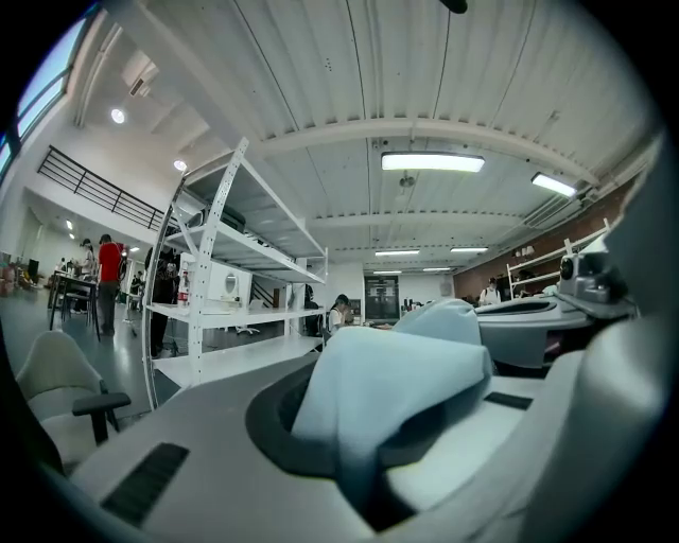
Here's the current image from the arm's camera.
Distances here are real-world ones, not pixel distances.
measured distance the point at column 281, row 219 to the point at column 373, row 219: 223 cm.
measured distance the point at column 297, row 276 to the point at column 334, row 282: 453 cm.
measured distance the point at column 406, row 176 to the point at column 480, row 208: 233 cm.
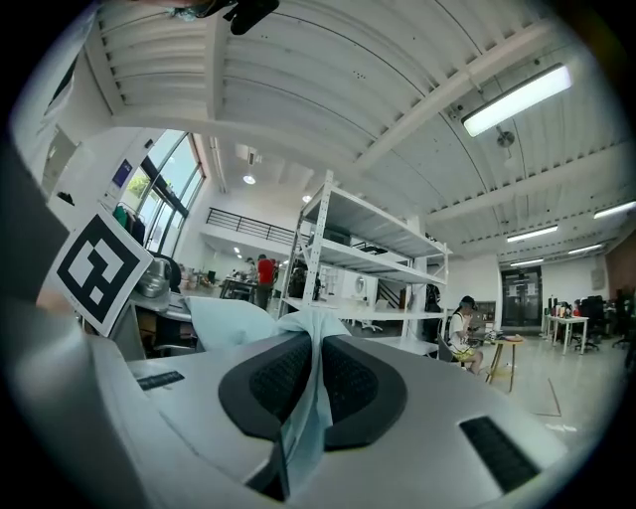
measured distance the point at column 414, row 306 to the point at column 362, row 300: 236 cm.
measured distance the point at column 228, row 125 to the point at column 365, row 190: 198 cm.
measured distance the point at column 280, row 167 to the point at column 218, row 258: 492 cm.
